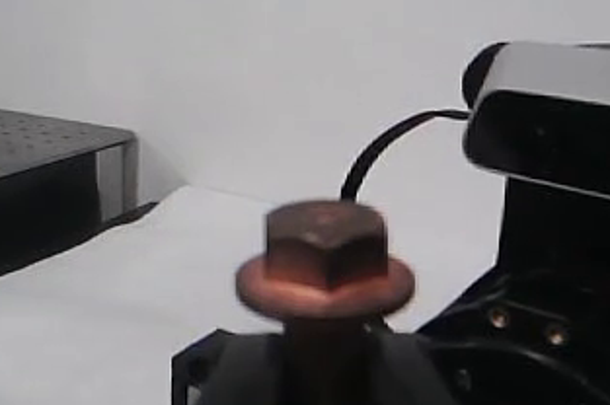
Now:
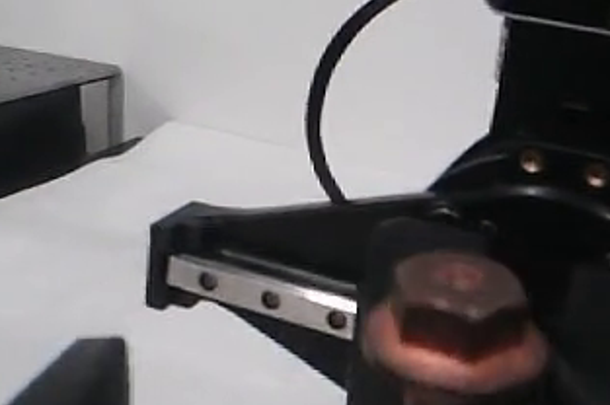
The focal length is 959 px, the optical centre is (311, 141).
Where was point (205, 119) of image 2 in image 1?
[219, 182]
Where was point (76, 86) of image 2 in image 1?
[91, 153]
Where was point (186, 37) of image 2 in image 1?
[199, 102]
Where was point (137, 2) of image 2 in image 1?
[151, 68]
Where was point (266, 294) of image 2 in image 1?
moved
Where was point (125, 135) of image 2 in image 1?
[140, 198]
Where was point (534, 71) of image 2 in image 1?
moved
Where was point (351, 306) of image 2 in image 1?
out of view
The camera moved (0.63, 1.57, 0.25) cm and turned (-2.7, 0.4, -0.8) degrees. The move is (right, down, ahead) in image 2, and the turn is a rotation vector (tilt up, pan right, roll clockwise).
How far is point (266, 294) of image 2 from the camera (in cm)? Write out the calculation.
In image 1: it moved, so can't triangulate
Depth by eye ≈ 19.7 cm
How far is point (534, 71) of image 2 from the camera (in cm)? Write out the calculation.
In image 1: it moved, so can't triangulate
Depth by eye ≈ 20.6 cm
